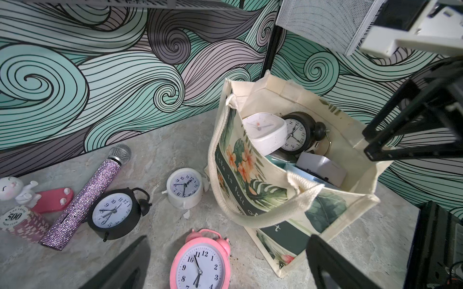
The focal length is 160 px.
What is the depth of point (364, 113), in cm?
56.2
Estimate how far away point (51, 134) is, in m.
0.405
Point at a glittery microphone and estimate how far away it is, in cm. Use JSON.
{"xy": [60, 233], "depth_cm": 30.2}
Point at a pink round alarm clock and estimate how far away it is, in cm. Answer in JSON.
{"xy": [200, 269], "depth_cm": 29.8}
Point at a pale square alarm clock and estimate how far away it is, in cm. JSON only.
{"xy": [264, 127], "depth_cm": 32.6}
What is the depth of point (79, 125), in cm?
43.7
